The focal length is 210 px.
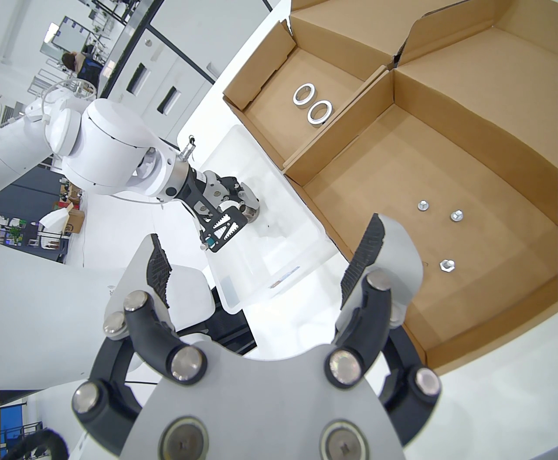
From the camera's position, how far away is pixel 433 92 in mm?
244

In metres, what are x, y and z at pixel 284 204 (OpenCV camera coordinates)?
(0.030, -0.034, 0.413)

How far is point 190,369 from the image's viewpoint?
53 mm

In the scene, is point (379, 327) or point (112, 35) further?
point (112, 35)

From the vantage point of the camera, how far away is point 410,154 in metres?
0.299

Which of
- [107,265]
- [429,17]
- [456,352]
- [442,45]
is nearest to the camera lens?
[456,352]

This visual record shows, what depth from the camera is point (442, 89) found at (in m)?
0.235

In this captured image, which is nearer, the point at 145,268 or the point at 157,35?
the point at 145,268

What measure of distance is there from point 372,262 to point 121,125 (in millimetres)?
286

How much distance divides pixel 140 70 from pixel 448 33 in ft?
3.117

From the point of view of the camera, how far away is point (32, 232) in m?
3.252

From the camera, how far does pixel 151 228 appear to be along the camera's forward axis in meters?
2.230

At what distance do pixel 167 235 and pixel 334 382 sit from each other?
2202mm

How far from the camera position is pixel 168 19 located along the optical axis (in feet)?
2.258

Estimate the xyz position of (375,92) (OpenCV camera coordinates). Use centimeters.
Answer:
(16.0, -19.4, 30.1)

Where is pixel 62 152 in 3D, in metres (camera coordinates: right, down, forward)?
(-0.231, -0.078, 0.225)

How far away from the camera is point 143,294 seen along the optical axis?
0.259 feet

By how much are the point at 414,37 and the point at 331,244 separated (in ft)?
0.979

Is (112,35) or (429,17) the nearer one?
(429,17)

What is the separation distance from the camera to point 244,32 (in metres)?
0.822

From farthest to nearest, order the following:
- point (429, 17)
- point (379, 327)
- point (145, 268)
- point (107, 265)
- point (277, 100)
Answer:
point (107, 265), point (277, 100), point (429, 17), point (145, 268), point (379, 327)

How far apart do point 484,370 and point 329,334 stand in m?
0.186

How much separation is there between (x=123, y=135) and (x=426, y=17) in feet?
1.302
